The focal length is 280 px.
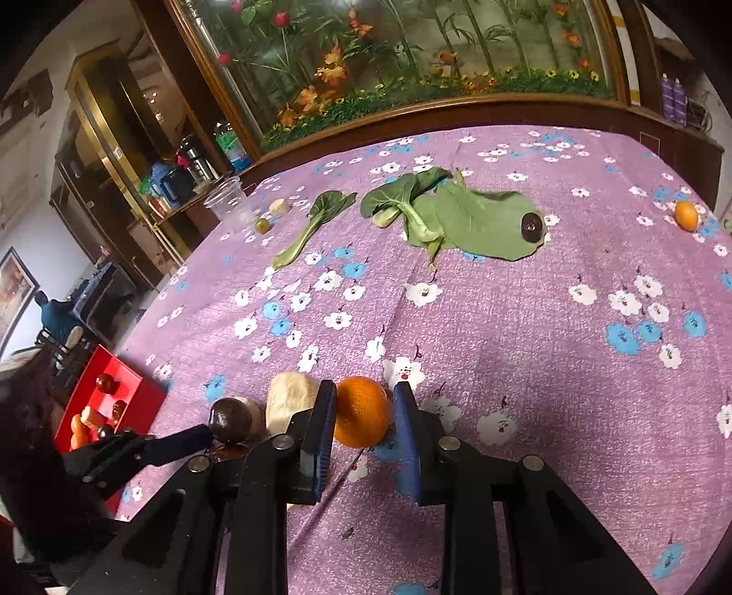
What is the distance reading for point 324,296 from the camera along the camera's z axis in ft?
0.76

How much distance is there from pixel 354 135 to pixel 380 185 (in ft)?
3.06

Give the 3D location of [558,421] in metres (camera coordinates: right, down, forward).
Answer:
(0.098, 0.053, 0.108)

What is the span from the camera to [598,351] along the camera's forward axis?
0.12 m

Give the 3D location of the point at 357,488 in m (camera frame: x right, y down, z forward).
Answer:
(-0.002, 0.089, 0.125)

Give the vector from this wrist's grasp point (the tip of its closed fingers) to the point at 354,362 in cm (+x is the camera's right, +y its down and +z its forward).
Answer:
(-0.5, -0.7, 4.9)

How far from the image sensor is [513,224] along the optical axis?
210mm

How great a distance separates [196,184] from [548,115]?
190.0cm

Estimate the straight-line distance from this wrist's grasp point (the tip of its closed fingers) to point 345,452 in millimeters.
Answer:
41

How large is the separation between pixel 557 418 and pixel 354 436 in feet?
0.34

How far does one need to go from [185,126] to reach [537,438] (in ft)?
7.43

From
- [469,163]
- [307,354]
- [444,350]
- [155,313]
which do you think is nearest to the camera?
[444,350]

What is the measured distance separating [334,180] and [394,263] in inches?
11.20

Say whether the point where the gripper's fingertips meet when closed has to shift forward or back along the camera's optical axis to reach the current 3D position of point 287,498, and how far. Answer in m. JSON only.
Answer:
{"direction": "back", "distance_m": 0.065}

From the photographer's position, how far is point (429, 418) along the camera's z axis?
9.5 centimetres

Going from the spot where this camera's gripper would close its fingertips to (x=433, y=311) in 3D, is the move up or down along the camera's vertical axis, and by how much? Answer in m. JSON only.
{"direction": "up", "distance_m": 0.039}

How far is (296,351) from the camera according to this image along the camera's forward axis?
0.671ft

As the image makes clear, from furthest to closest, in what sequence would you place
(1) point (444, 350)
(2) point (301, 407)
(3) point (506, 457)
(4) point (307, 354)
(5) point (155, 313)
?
(5) point (155, 313) > (4) point (307, 354) > (1) point (444, 350) > (2) point (301, 407) > (3) point (506, 457)

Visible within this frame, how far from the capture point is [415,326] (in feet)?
0.59

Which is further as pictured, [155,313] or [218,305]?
[155,313]

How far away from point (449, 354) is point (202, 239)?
2323 millimetres

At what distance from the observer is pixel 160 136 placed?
1.40 metres

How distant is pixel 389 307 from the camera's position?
0.20 meters

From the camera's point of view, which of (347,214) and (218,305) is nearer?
(218,305)

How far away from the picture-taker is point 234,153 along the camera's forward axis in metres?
1.19

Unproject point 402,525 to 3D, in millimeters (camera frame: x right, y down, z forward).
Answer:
(19, 99, 105)

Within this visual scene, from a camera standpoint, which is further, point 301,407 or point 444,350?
point 444,350
